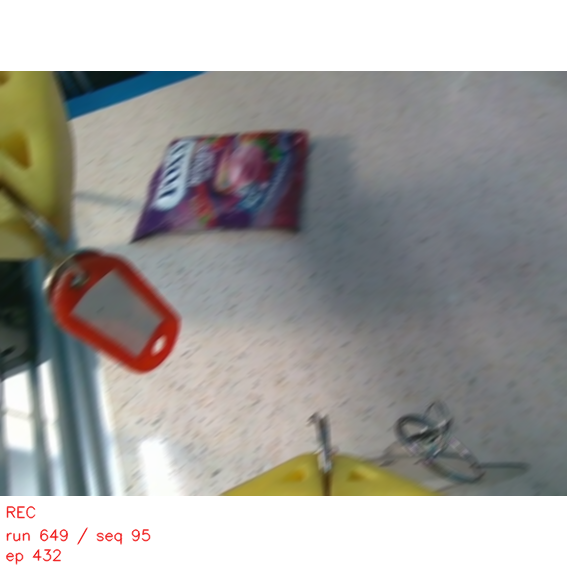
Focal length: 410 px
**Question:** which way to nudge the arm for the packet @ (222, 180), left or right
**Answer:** left

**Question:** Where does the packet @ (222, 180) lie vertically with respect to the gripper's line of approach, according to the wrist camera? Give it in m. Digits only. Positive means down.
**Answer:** -0.024

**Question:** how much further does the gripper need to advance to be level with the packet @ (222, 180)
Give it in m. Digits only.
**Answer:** 0.340

